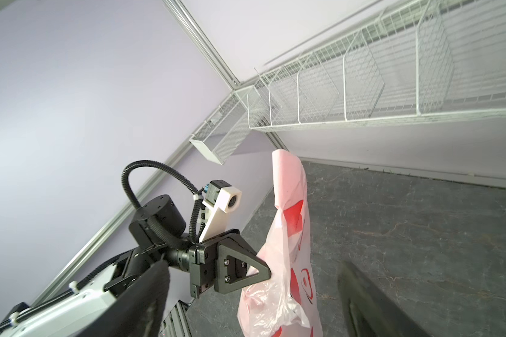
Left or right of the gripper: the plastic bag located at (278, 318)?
right

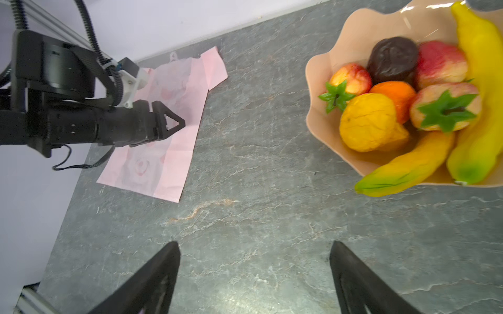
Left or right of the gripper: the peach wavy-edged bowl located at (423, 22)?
right

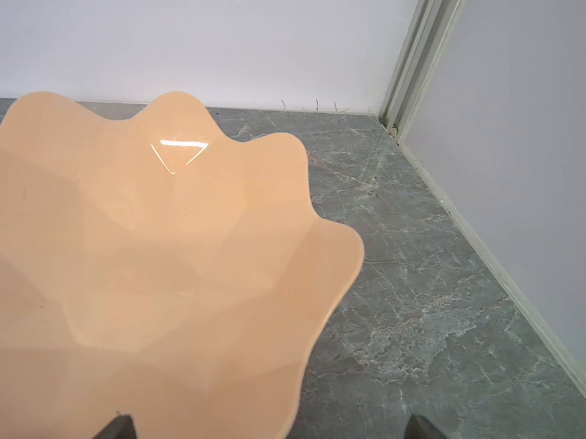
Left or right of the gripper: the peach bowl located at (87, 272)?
left

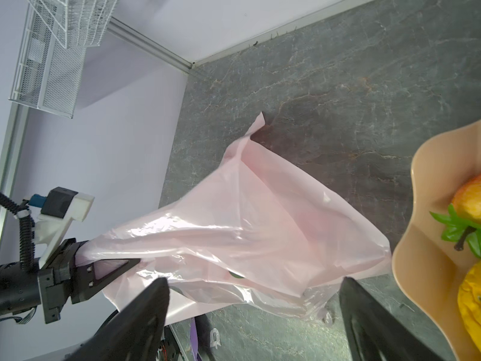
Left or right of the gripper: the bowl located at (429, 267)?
right

